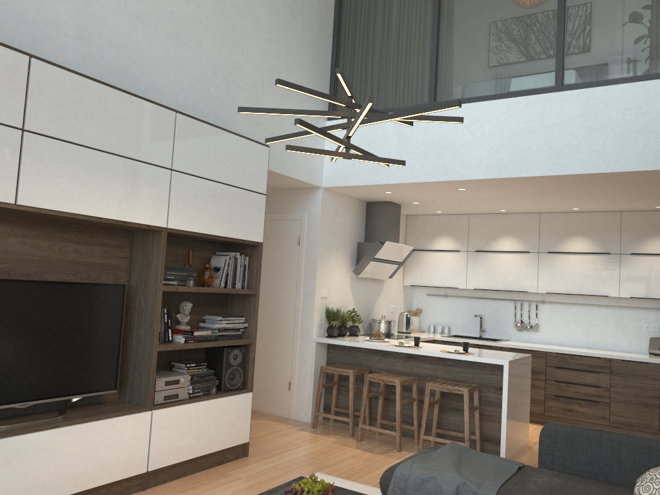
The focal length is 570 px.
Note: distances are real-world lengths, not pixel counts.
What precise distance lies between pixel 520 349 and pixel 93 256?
15.5ft

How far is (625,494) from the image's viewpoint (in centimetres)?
292

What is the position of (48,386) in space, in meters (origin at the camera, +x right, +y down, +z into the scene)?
(-1.62, 0.80, 3.29)

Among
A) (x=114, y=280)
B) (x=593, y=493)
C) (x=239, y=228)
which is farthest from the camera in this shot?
(x=239, y=228)

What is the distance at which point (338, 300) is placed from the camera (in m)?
6.25

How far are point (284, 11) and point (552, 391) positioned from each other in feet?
15.9

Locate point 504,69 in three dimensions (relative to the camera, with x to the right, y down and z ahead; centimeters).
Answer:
(155, -157, 506)

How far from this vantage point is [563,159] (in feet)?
15.3

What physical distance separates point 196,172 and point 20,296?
1.38m

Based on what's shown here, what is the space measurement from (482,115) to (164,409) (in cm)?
357

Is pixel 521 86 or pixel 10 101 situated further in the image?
pixel 521 86

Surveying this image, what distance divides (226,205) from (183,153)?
0.53 m

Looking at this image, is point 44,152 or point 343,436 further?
point 343,436

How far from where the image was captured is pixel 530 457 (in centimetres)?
498

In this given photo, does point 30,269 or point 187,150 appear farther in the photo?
point 187,150

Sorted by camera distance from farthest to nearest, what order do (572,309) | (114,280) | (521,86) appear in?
(572,309) → (521,86) → (114,280)

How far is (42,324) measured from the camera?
3.26 metres

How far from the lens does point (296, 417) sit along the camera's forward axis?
584cm

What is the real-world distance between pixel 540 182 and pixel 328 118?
225cm

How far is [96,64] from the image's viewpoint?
3695 millimetres

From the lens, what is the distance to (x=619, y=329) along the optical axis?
6.48 meters

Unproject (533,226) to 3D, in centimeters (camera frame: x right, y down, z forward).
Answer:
(241, -25, 678)

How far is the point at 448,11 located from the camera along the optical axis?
5399 millimetres
